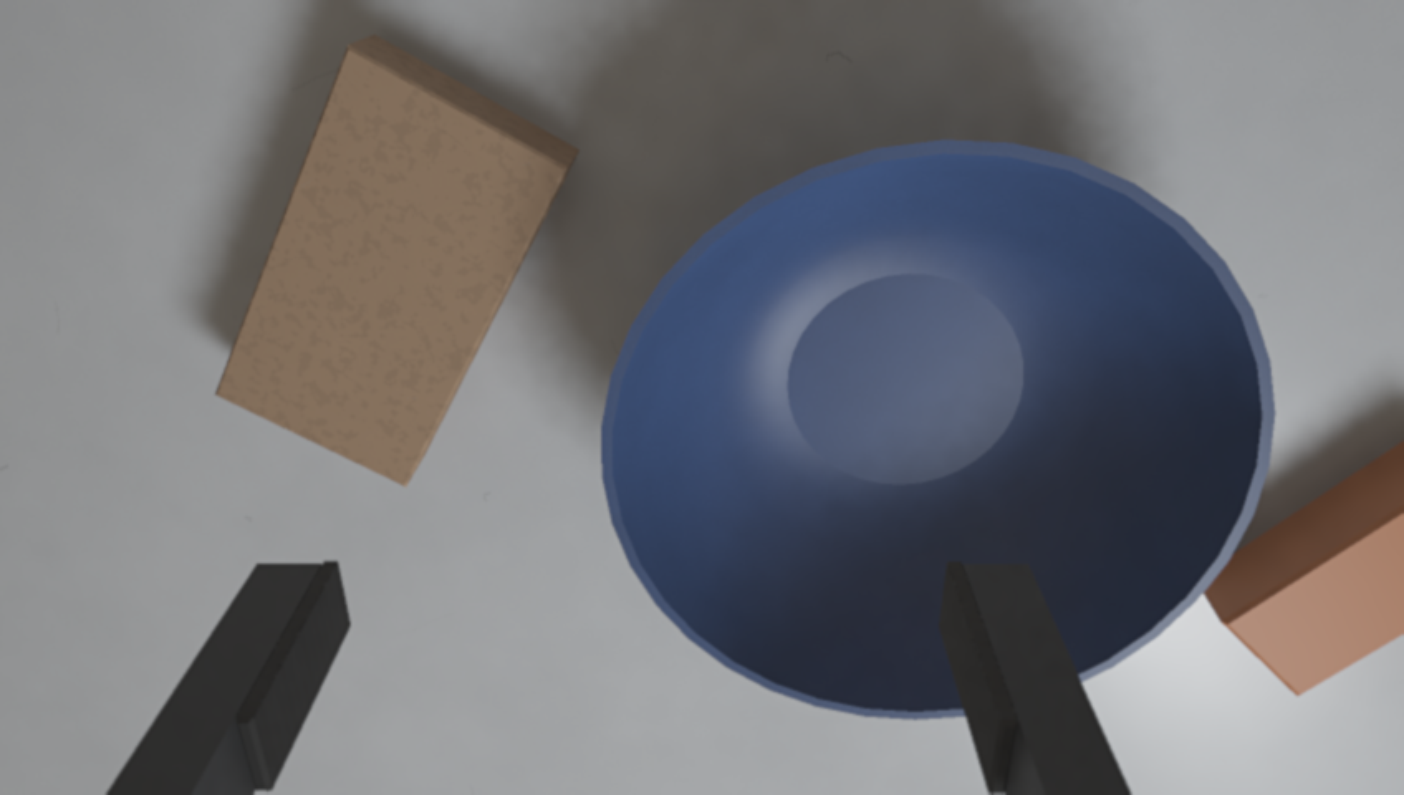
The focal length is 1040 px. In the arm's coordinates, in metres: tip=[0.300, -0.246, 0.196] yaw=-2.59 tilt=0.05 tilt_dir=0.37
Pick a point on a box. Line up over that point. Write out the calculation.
Box: at (391, 259)
Where the gripper would land: (698, 276)
Gap right in the image: about -0.086 m
Gap up in the image: about -0.004 m
Image right, in the arm's axes = (cos(yaw), sin(yaw)) = (cos(-2.59), sin(-2.59)) = (-0.852, -0.524)
Image up, in the arm's axes = (-sin(yaw), cos(yaw)) = (0.524, -0.852)
Move = gap right * image right + gap up * image up = -0.086 * (-0.852, -0.524) + (-0.004) * (0.524, -0.852) = (0.071, 0.048) m
Goal = tip + move = (0.300, -0.246) + (0.071, 0.048) = (0.371, -0.198) m
Length of the move = sqrt(0.071^2 + 0.048^2) = 0.086 m
Lined up before the move (within 0.02 m)? 0.086 >= 0.02, so no
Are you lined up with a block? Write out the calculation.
Block: at (1322, 580)
Where the gripper would land: (698, 276)
Gap right in the image: about 0.185 m
Gap up in the image: about -0.098 m
Image right, in the arm's axes = (cos(yaw), sin(yaw)) = (cos(-2.59), sin(-2.59)) = (-0.852, -0.524)
Image up, in the arm's axes = (-sin(yaw), cos(yaw)) = (0.524, -0.852)
Move = gap right * image right + gap up * image up = 0.185 * (-0.852, -0.524) + (-0.098) * (0.524, -0.852) = (-0.209, -0.013) m
Goal = tip + move = (0.300, -0.246) + (-0.209, -0.013) = (0.091, -0.259) m
Length of the move = sqrt((-0.209)^2 + (-0.013)^2) = 0.209 m
Lined up (within 0.02 m)? 0.209 >= 0.02, so no
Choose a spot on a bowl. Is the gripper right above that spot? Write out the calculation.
Bowl: at (934, 418)
Where the gripper would land: (698, 276)
Gap right in the image: about 0.070 m
Gap up in the image: about -0.057 m
Image right, in the arm's axes = (cos(yaw), sin(yaw)) = (cos(-2.59), sin(-2.59)) = (-0.852, -0.524)
Image up, in the arm's axes = (-sin(yaw), cos(yaw)) = (0.524, -0.852)
Move = gap right * image right + gap up * image up = 0.070 * (-0.852, -0.524) + (-0.057) * (0.524, -0.852) = (-0.090, 0.012) m
Goal = tip + move = (0.300, -0.246) + (-0.090, 0.012) = (0.210, -0.234) m
Length of the move = sqrt((-0.090)^2 + 0.012^2) = 0.091 m
Lined up (within 0.02 m)? 0.091 >= 0.02, so no
